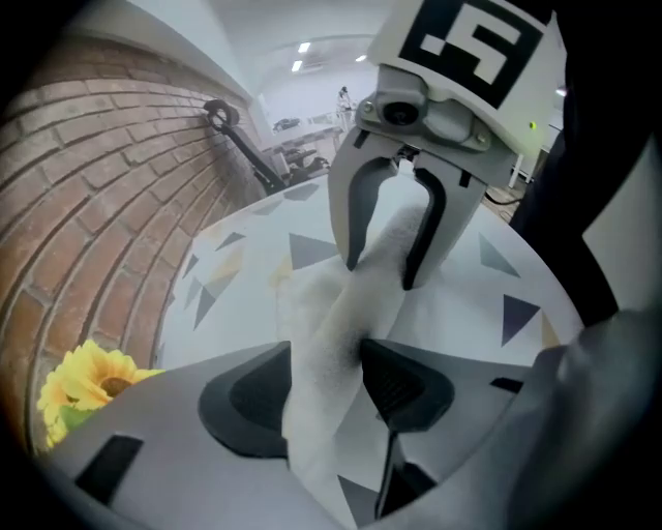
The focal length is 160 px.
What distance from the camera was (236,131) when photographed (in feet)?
1.615

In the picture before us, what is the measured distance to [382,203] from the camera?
0.240m

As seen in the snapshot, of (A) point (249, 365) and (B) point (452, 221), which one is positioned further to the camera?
(B) point (452, 221)

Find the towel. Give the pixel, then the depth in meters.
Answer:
(328, 332), 0.111 meters

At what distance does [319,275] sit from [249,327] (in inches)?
4.08

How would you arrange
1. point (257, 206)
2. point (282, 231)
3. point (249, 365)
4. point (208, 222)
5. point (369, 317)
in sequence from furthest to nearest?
point (208, 222)
point (257, 206)
point (282, 231)
point (369, 317)
point (249, 365)

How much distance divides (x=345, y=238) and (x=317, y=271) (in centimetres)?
7.6

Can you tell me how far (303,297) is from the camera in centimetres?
17.4

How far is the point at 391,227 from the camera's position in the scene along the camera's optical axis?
0.156m

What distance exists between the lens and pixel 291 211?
0.291 m

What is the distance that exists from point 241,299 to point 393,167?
225mm

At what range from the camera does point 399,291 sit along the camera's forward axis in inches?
4.82

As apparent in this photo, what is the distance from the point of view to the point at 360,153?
0.093m

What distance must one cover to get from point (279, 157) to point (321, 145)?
1.202 feet

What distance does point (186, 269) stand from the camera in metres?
0.278

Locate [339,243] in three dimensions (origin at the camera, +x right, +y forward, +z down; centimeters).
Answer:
(1.1, 13.3, -1.9)

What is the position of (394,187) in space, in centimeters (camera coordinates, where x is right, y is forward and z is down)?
(12.8, 26.1, -14.7)

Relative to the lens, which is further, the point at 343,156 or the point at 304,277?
the point at 304,277
